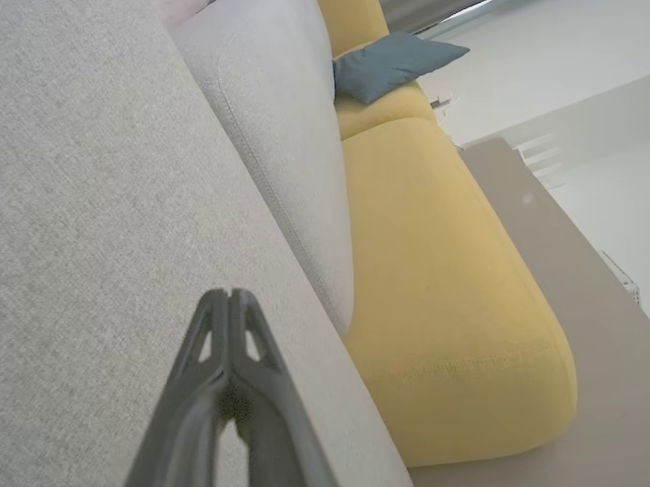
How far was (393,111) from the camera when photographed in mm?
1778

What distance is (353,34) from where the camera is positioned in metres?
2.709

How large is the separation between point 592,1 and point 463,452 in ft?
8.973

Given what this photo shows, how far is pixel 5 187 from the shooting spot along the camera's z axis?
15.3 centimetres

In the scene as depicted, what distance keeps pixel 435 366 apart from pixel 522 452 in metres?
0.308

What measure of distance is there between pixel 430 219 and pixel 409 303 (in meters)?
0.280

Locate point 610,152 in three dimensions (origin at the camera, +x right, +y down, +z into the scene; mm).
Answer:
(1122, -362, 2067)

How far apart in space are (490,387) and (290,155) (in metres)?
0.514

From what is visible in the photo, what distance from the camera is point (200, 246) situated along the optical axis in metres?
0.281

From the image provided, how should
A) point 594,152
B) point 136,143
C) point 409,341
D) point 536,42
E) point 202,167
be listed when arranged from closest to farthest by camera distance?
point 136,143
point 202,167
point 409,341
point 594,152
point 536,42

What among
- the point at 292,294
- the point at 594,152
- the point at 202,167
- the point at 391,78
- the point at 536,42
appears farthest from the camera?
the point at 536,42

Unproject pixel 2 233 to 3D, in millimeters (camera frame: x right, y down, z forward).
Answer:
(-118, -4, 146)

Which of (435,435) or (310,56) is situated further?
(310,56)

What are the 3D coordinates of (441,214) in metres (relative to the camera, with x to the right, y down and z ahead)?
(0.264, -0.065, 1.141)

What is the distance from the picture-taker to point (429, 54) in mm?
1915

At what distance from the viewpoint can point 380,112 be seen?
1789 mm

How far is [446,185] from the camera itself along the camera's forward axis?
4.122 feet

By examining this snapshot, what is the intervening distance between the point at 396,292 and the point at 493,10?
10.061 ft

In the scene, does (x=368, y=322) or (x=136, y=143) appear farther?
(x=368, y=322)

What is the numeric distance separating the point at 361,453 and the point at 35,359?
0.380 m

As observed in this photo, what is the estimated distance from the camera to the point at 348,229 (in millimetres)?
1059

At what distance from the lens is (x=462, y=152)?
200.4 cm

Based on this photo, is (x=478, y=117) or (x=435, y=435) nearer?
(x=435, y=435)
